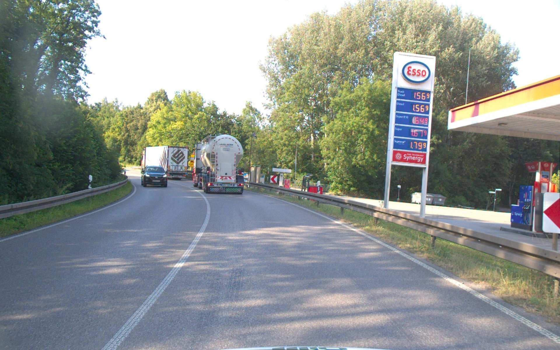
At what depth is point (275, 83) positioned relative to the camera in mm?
79541

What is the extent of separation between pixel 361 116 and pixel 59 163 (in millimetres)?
44896

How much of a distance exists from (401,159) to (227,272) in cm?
1391

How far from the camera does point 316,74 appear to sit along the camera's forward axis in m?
71.3

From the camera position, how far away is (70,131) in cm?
2127

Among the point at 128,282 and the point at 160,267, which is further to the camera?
the point at 160,267

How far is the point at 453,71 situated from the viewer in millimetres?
77905

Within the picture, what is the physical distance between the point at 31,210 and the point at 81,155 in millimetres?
10032

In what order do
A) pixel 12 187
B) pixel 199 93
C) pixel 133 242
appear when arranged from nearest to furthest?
1. pixel 133 242
2. pixel 12 187
3. pixel 199 93

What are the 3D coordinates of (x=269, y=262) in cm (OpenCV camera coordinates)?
(-27, 150, 815)

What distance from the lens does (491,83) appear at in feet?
259

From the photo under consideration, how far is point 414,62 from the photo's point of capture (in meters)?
19.7

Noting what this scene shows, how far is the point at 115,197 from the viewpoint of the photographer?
23.4 m

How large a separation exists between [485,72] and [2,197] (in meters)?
71.6

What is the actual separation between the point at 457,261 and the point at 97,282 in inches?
234

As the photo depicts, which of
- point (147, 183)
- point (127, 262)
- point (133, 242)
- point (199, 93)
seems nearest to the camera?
point (127, 262)

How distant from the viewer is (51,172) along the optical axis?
63.7 feet

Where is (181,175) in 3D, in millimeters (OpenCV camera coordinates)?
(-12716, 419, 58127)

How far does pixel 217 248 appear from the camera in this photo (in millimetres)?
9489

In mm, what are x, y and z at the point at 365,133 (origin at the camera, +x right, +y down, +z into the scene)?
(10022, -4577, 58775)

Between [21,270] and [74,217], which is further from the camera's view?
[74,217]

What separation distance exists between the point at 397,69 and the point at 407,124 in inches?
87.5

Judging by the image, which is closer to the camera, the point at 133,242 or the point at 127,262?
the point at 127,262
